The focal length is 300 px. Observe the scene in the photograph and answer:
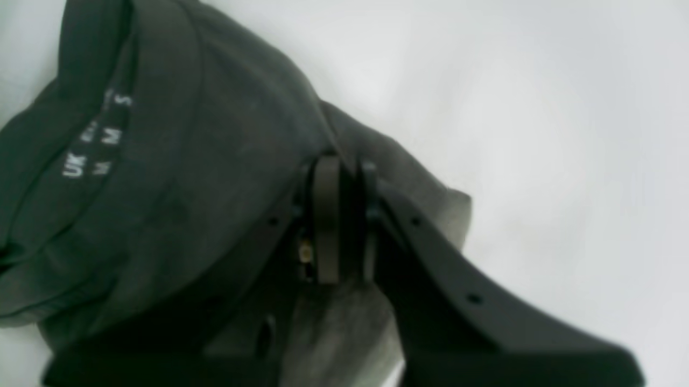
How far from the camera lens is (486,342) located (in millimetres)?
50

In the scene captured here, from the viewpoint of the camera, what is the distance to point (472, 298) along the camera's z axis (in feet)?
0.194

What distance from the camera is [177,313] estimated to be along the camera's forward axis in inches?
2.15

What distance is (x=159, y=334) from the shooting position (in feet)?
0.165

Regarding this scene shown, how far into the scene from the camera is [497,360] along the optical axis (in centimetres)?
4.0

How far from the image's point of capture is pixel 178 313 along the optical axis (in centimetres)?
5.5
